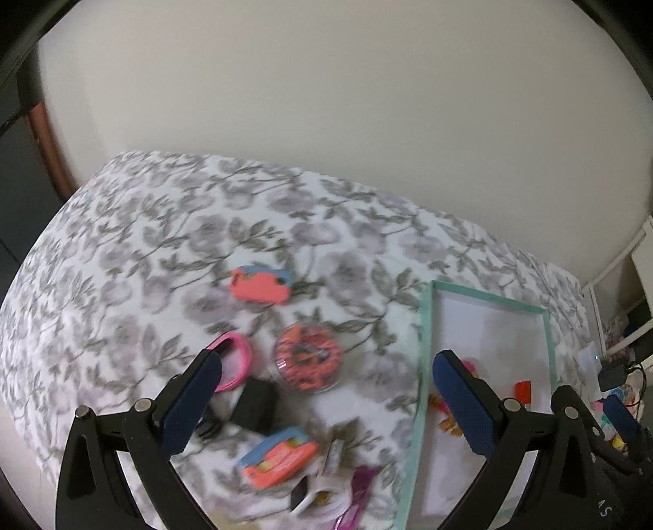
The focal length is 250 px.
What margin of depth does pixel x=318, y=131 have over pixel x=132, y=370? about 16.7 centimetres
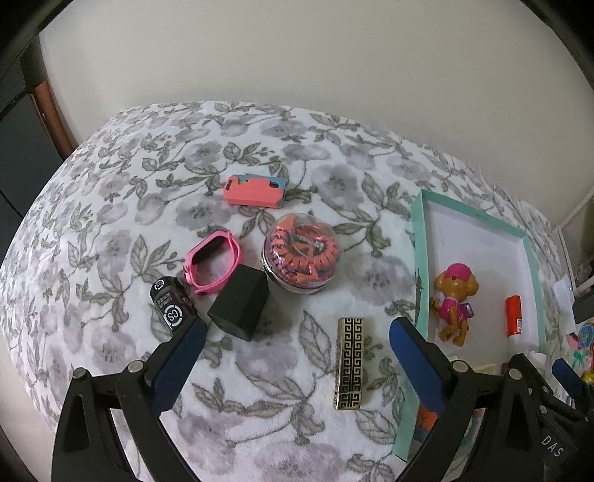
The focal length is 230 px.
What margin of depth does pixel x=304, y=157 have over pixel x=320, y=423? about 14.9 centimetres
